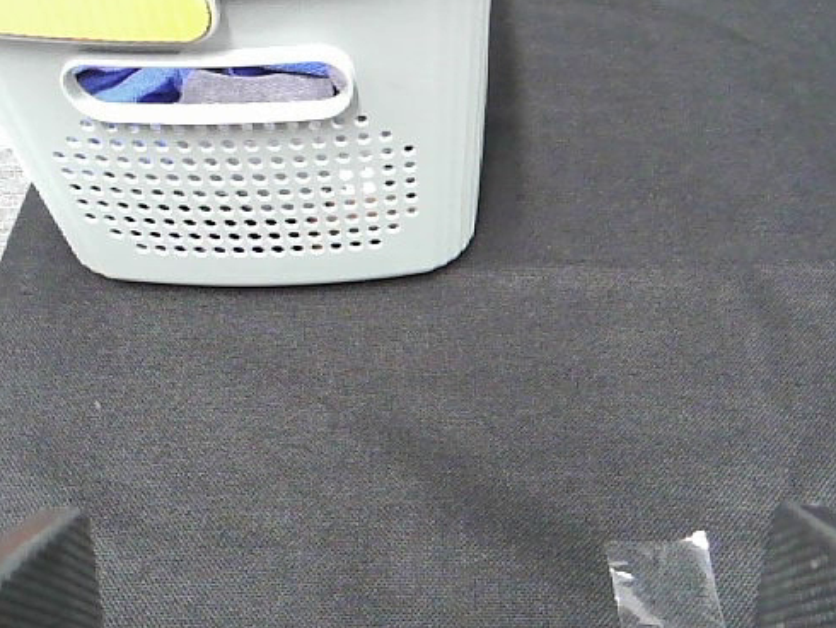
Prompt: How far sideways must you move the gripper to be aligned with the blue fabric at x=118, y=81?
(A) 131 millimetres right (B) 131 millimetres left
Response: (B)

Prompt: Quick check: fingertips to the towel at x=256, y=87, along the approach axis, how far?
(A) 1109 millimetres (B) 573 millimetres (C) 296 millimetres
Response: (C)

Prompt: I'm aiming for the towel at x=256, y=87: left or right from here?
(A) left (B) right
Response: (A)

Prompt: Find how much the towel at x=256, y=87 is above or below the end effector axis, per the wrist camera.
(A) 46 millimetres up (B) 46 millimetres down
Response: (A)

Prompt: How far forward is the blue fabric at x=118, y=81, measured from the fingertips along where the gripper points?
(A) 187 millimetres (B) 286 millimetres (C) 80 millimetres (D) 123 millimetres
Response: (B)

